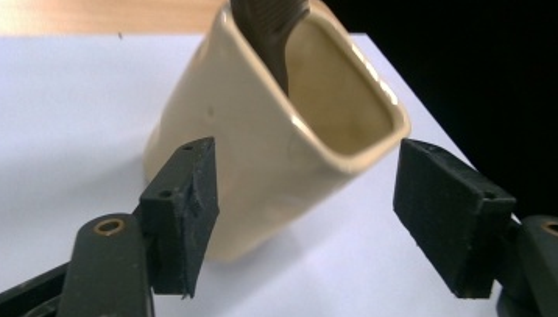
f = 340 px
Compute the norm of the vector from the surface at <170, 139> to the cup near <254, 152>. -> Close to 53 millimetres.
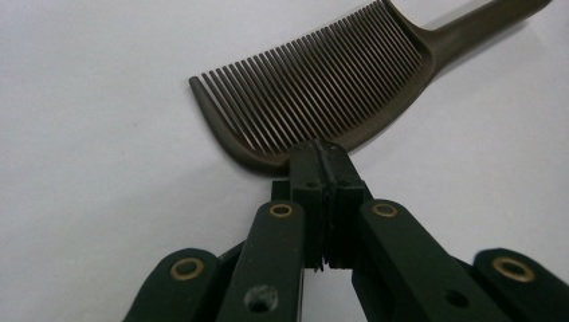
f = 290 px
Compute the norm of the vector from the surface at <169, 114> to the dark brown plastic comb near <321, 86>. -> Close to 62 millimetres.
